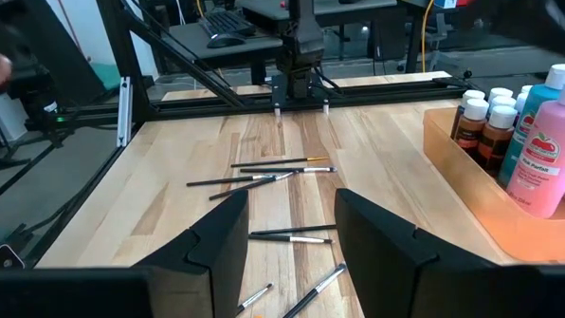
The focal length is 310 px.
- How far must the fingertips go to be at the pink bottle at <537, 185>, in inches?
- Roughly 15.0 inches.
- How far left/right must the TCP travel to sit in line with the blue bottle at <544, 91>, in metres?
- 0.309 metres to the right, more or less.
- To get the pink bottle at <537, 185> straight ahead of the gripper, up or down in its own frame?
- Shift down.
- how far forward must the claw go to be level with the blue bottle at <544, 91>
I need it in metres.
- 0.257 metres forward.
